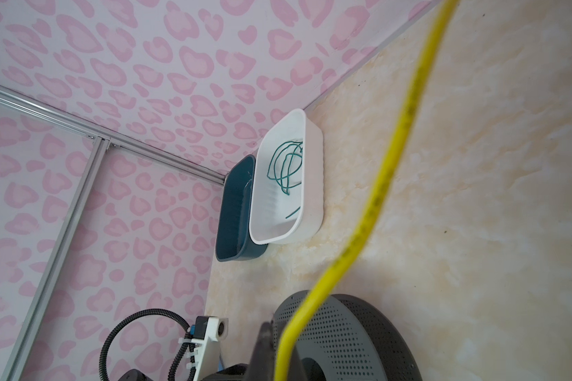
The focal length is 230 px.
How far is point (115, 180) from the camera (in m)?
0.728
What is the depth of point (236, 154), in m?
0.785
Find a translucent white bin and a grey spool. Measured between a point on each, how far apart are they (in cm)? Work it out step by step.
Translucent white bin: at (271, 229), depth ≈ 49.4 cm
Grey spool: at (349, 339), depth ≈ 24.2 cm
Offset in the image plane ≈ 11.7 cm
Depth offset = 49.4 − 24.2 = 25.2 cm
Distance = √(offset in the image plane² + depth offset²) = √(11.7² + 25.2²) = 27.8 cm
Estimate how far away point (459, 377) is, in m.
0.216
